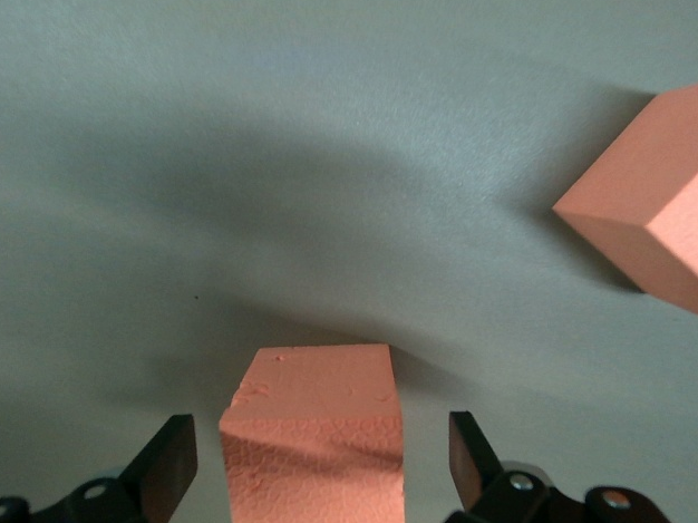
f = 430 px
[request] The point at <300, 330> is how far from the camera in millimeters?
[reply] ~192 mm
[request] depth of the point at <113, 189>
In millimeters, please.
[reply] ~181 mm
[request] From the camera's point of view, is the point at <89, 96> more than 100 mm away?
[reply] yes
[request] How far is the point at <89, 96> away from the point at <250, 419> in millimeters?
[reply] ~143 mm
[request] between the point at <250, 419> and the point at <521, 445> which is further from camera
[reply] the point at <521, 445>
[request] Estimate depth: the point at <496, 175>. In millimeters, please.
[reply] ~175 mm
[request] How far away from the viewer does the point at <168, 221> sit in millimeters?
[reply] ~183 mm
